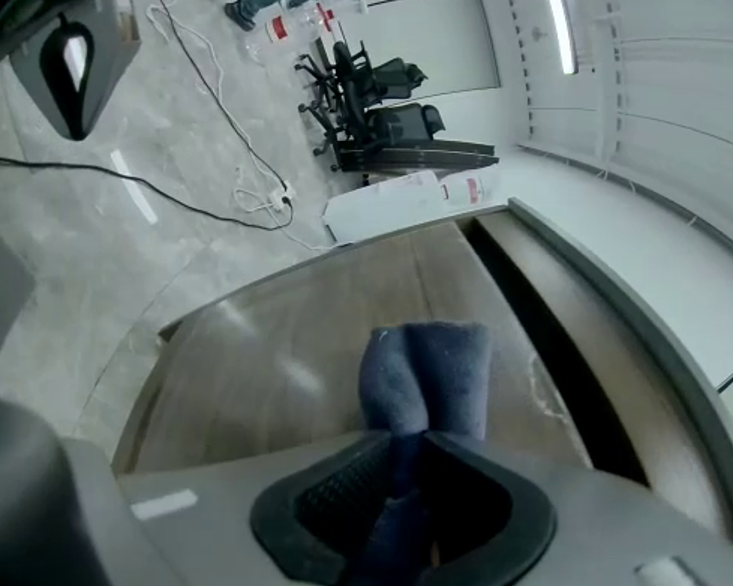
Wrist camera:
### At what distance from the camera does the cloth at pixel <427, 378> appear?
That's 0.11 metres.

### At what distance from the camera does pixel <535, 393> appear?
That's 0.10 metres.

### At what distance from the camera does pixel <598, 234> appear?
That's 0.91 metres.

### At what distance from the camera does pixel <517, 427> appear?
That's 0.09 metres.

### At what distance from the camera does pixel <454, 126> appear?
That's 2.99 metres.

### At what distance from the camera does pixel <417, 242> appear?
That's 0.27 metres.

